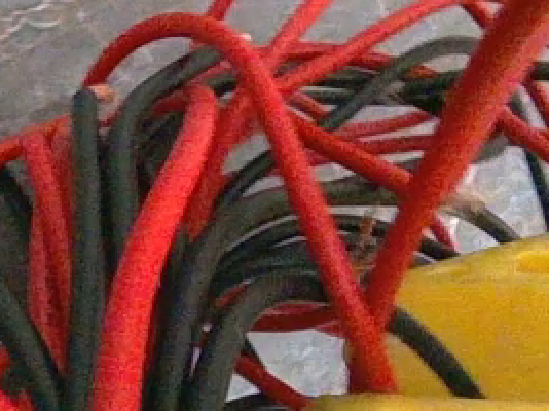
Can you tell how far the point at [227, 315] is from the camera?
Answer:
About 79 millimetres
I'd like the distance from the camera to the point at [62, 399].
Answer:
About 65 millimetres
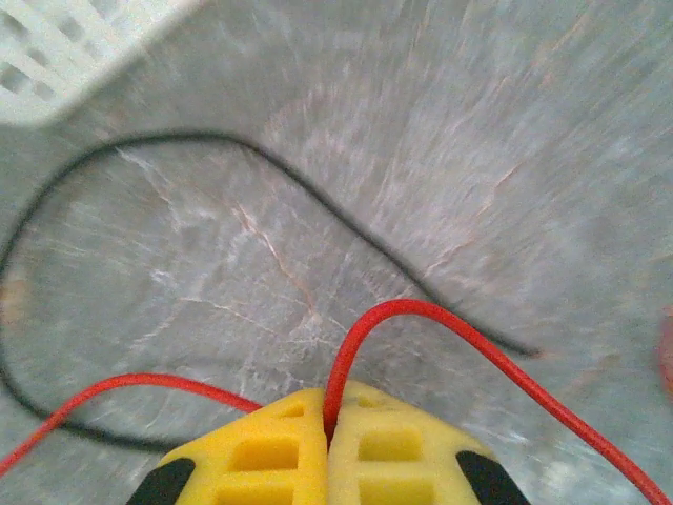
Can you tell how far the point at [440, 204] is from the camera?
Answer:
About 131 millimetres
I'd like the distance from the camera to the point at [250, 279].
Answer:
About 133 millimetres
